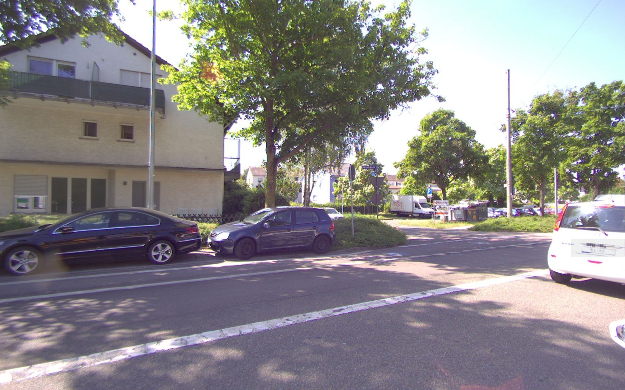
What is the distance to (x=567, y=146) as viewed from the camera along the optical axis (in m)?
27.4

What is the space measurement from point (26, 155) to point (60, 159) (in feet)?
4.56

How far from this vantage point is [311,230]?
1038 cm

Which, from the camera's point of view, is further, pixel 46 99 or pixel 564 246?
pixel 46 99

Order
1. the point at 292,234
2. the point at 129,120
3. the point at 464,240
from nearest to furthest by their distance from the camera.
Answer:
the point at 292,234 → the point at 464,240 → the point at 129,120

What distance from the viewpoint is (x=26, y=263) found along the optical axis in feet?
23.1

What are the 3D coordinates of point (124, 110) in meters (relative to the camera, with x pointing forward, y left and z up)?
(16.27, 9.67, 4.24)

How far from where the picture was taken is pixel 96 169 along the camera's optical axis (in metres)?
16.1

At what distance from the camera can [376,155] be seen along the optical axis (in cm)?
4643

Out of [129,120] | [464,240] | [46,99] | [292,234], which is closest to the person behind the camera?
[292,234]

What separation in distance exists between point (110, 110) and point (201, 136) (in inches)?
176

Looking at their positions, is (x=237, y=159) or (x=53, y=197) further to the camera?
(x=237, y=159)

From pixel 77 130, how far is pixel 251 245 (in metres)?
12.5

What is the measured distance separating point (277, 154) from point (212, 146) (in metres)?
6.68

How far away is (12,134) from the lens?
14835 mm

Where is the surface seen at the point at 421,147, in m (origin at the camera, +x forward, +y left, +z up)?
(26.45, -8.83, 3.99)

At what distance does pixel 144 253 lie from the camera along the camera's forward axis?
26.8 feet

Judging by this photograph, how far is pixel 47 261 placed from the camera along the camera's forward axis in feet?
23.5

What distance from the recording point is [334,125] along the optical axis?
37.5ft

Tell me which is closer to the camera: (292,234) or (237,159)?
(292,234)

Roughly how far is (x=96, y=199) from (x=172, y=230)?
10548 mm

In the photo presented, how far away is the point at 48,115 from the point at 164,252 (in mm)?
12443

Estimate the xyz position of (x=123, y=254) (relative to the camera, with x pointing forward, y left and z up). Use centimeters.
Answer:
(792, 474, -135)
